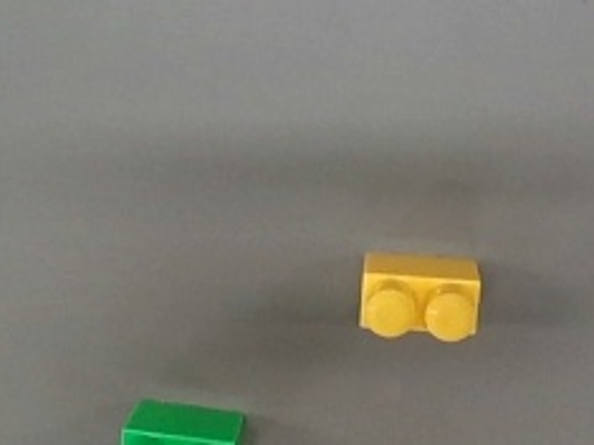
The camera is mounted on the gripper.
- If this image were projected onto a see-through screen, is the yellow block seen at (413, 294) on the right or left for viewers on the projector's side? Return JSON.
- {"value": "right"}
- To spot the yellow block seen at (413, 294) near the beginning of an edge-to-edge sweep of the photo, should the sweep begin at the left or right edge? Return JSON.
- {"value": "right"}
